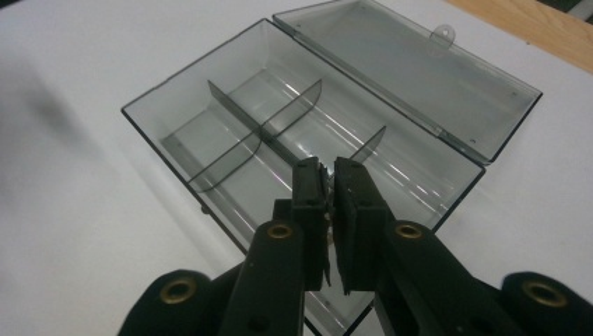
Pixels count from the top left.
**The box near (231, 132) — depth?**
Its depth is about 23.1 cm.

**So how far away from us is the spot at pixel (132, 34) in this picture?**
About 29.1 cm from the camera.

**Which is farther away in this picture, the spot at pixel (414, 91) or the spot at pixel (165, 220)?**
That's the spot at pixel (414, 91).

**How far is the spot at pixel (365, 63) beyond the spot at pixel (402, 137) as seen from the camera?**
About 4.1 cm further away.

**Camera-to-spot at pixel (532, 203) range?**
Close to 19.9 cm.

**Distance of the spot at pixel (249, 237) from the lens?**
19.4 cm, roughly.

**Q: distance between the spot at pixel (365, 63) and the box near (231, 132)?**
The distance is about 13.0 cm.

